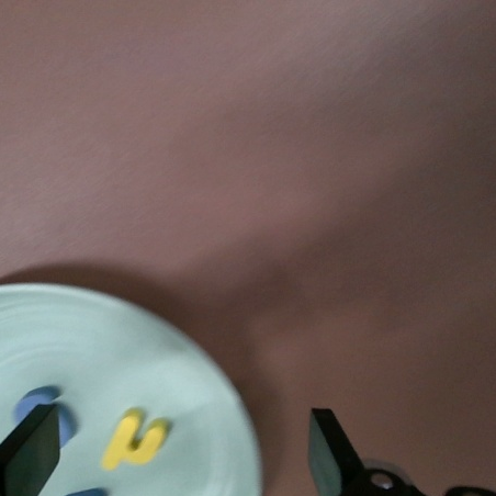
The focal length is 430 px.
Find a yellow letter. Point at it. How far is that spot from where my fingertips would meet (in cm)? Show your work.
Where the fingertips would meet: at (185, 428), depth ≈ 16.4 cm
Yellow letter: at (132, 449), depth ≈ 21.5 cm
Ahead = object depth − fingertip depth = 21.5 − 16.4 = 5.1 cm
Right of the fingertips ≈ -3.0 cm
Down from the fingertips ≈ 3.0 cm
Distance = √(ahead² + right² + down²) = √(5.1² + (-3.0)² + 3.0²) = 6.6 cm
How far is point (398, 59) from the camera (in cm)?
18.6
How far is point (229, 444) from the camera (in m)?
0.211
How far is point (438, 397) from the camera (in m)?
0.222
